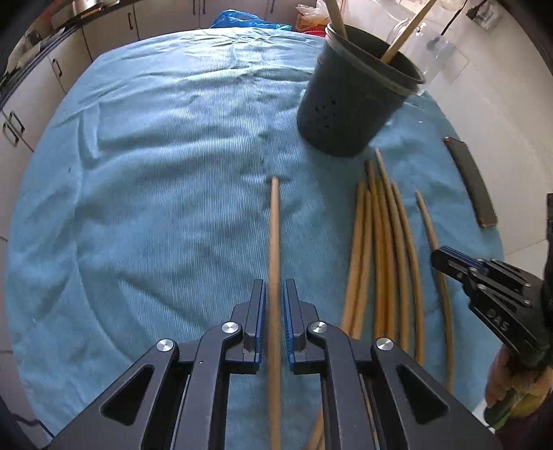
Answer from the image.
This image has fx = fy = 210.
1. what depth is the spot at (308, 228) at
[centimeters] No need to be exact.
15 cm
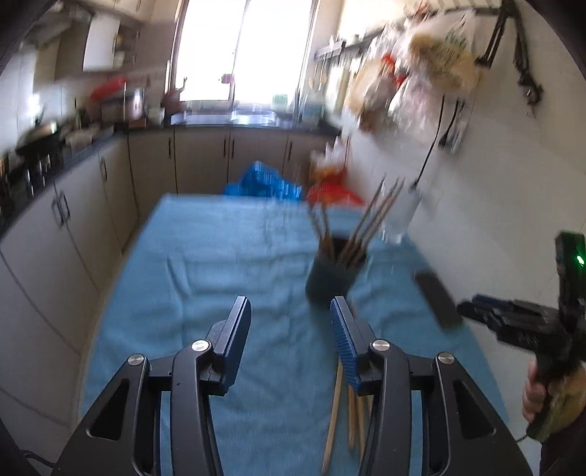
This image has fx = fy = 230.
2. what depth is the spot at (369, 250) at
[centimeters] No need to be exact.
52 cm
